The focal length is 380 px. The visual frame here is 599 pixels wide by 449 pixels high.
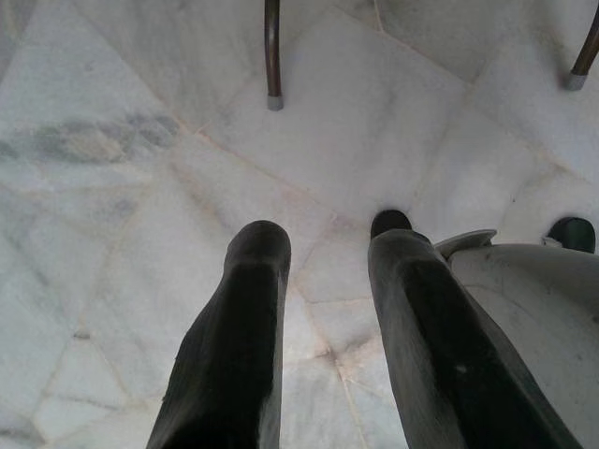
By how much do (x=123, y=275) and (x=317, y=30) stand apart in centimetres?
52.5

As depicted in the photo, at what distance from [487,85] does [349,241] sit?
32.2 centimetres

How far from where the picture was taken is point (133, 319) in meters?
0.69

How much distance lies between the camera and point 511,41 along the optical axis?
0.60 metres

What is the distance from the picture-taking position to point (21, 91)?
2.221 feet

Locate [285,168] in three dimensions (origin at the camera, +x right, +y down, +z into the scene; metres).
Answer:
(-0.026, -0.091, 0.639)

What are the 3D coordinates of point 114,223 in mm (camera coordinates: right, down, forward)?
(-324, -3, 680)

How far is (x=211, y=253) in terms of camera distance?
666 mm

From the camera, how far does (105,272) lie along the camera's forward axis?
69.1 cm

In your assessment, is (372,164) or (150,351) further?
(150,351)

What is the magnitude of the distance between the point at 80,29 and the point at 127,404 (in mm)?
660

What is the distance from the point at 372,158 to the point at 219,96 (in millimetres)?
267

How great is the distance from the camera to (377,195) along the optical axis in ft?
2.06

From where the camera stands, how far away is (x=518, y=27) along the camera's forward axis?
595 mm

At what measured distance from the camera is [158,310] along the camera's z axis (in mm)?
688

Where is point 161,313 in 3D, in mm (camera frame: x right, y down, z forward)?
(-246, 156, 688)

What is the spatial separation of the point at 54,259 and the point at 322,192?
49.1cm

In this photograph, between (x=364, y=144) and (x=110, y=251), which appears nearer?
(x=364, y=144)

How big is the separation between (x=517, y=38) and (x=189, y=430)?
0.71 m

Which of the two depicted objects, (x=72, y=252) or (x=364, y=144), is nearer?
(x=364, y=144)

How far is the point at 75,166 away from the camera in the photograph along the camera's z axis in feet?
2.22
